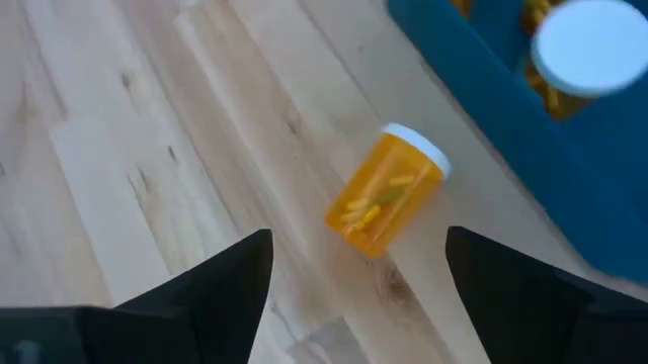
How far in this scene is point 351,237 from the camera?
179mm

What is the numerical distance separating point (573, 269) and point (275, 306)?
17.8 cm

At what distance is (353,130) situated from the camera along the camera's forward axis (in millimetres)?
226

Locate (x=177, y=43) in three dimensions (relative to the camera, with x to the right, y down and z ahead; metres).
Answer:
(-0.121, -0.114, 0.263)

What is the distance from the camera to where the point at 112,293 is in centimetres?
22.5

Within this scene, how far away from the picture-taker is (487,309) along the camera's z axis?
82 mm

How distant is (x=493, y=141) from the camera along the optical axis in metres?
0.204

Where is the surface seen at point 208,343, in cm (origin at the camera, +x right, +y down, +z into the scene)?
(-2.3, 3.1, 6.3)

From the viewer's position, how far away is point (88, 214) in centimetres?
24.1

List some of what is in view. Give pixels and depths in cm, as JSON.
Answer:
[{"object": "amber bottle", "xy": [385, 190], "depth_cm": 17.4}]

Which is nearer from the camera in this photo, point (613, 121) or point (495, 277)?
point (495, 277)

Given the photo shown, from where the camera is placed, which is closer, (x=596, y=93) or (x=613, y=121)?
(x=596, y=93)

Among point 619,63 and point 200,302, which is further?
point 619,63

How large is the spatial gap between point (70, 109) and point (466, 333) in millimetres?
333

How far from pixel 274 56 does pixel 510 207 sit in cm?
19.5

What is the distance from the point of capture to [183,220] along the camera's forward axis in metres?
0.229

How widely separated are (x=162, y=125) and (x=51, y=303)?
148mm

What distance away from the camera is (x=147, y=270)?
0.225m
